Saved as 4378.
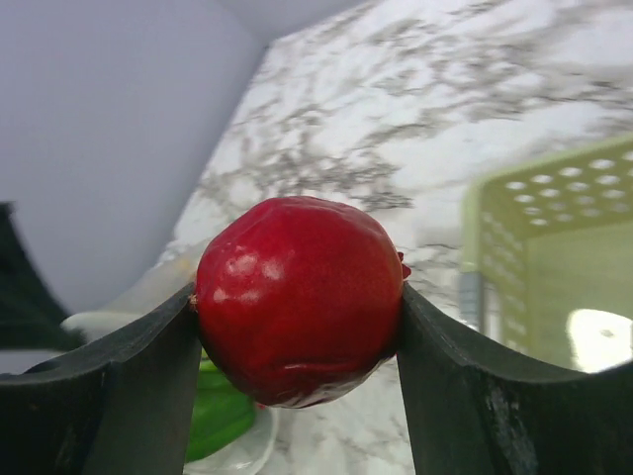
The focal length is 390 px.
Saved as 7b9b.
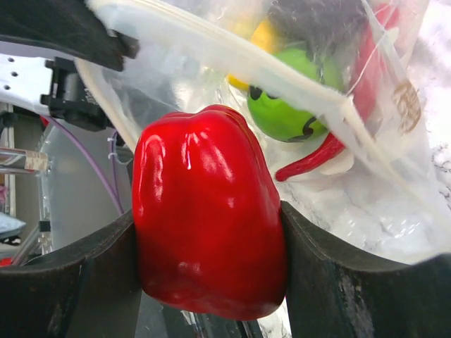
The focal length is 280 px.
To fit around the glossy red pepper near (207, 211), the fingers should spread six centimetres.
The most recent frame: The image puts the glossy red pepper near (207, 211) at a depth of ten centimetres.
